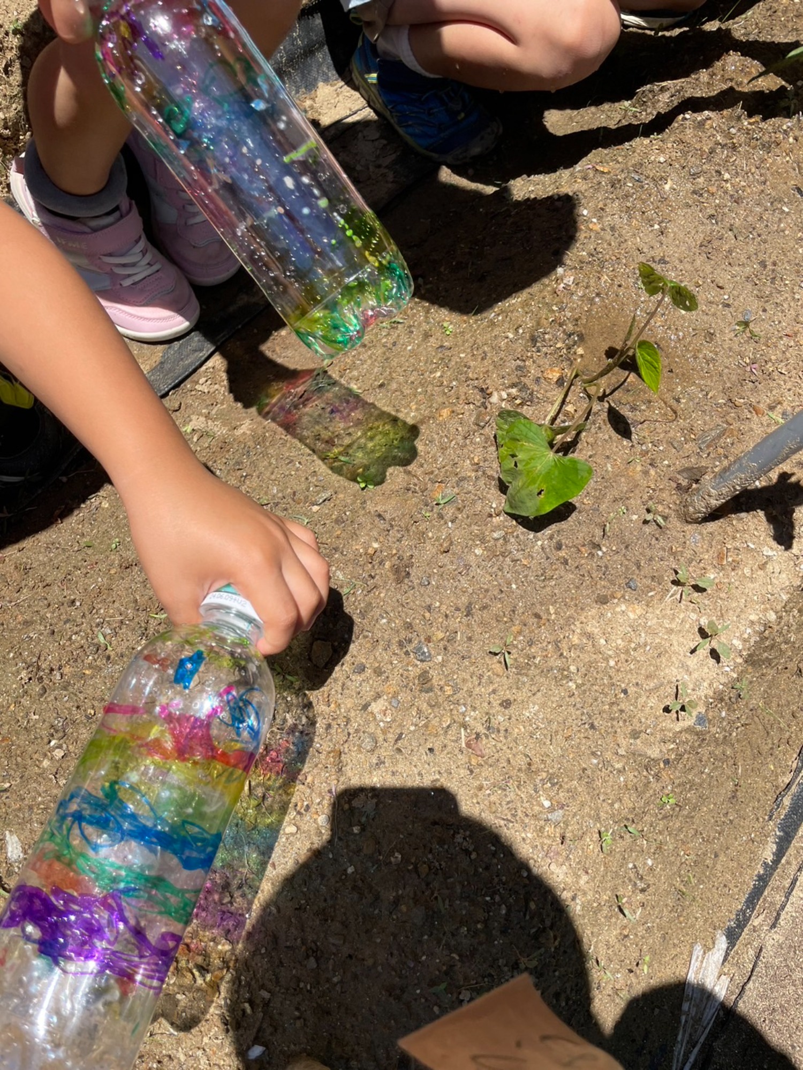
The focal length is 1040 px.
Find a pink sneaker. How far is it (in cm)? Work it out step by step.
Pixel: (118, 265)
Endpoints: (10, 171), (188, 329)
Size in pixels = √((188 - 10)² + (329 - 171)²) = 238 px
True size ≈ 17.4 cm
Distance = focal length × true size / size in pixels = 1040 × 17.4 / 238 = 76.0 cm
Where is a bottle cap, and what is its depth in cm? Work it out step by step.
Pixel: (231, 602)
Endpoints: (207, 594), (261, 618)
Size in pixels = √((261 - 207)² + (618 - 594)²) = 59 px
True size ≈ 2.8 cm
Distance = focal length × true size / size in pixels = 1040 × 2.8 / 59 = 49.4 cm
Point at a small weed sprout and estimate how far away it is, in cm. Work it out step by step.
Pixel: (551, 441)
Endpoints: (504, 509), (677, 282)
Size in pixels = √((677 - 504)² + (509 - 282)²) = 285 px
True size ≈ 17.3 cm
Distance = focal length × true size / size in pixels = 1040 × 17.3 / 285 = 63.1 cm
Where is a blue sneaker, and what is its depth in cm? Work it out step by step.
Pixel: (424, 108)
Endpoints: (351, 60), (489, 150)
Size in pixels = √((489 - 351)² + (150 - 60)²) = 165 px
True size ≈ 13.1 cm
Distance = focal length × true size / size in pixels = 1040 × 13.1 / 165 = 82.6 cm
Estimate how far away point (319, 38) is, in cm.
89.6
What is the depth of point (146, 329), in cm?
77.7
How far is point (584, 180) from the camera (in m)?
0.760
